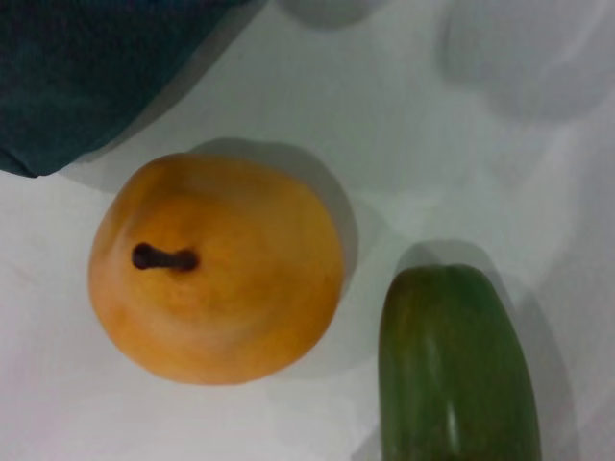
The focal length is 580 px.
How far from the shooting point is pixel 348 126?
21.9 centimetres

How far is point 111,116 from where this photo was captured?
0.209 meters

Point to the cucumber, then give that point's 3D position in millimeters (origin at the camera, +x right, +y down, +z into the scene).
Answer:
[456,369], at (40, 38, 164)

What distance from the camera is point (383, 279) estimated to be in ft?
0.707

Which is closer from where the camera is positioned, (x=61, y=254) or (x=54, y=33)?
(x=54, y=33)

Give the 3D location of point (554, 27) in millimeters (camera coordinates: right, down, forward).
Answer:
(85, -73, 208)

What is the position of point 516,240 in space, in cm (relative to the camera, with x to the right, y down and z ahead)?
(7.2, 0.3, 20.9)

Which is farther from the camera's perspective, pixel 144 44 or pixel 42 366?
pixel 42 366

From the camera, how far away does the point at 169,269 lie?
0.139 meters

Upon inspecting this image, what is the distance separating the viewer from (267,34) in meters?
0.225

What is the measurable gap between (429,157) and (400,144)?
1.2 centimetres

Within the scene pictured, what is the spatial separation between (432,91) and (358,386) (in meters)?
0.112

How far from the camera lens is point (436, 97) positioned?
0.704 ft

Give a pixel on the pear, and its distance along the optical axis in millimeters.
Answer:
(216, 270), 145 millimeters

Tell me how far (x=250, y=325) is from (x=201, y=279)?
21 mm

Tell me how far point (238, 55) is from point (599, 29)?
0.428 feet

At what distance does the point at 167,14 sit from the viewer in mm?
192

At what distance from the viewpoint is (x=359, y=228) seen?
217mm

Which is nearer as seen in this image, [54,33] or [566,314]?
[54,33]
